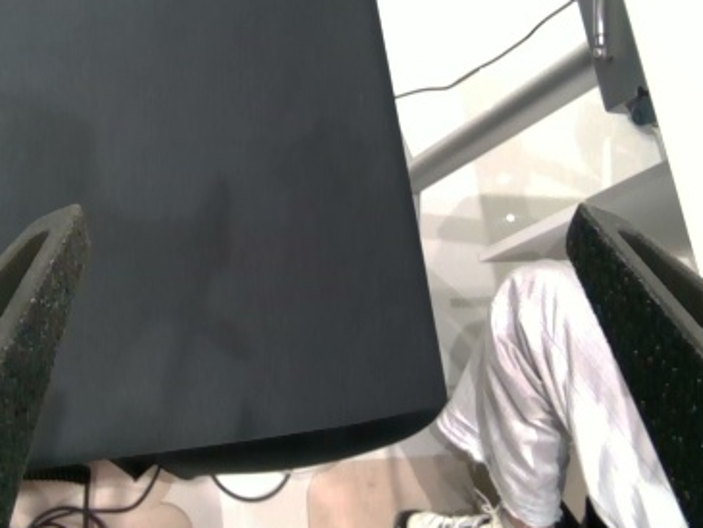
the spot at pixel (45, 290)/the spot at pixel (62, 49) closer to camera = The spot at pixel (45, 290)
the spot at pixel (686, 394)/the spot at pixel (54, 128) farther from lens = The spot at pixel (54, 128)
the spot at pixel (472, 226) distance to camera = 135.7 cm
